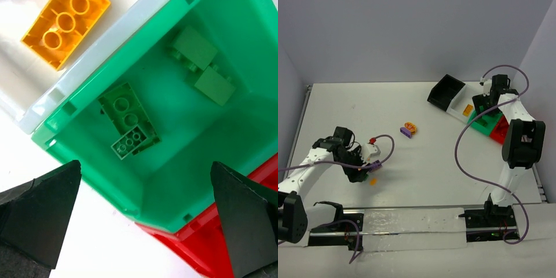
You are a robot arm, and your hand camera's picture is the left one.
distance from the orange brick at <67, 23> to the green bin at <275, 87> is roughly 16.0 centimetres
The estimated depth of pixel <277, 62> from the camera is 13.8 centimetres.
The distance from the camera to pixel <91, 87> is 12.9 centimetres.
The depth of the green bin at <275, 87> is 16.1 centimetres.
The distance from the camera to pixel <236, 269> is 10.2 centimetres.
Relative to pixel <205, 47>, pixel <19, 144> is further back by 5.1 centimetres.
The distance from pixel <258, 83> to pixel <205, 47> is 5.4 centimetres.
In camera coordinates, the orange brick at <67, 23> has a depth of 16.7 centimetres.
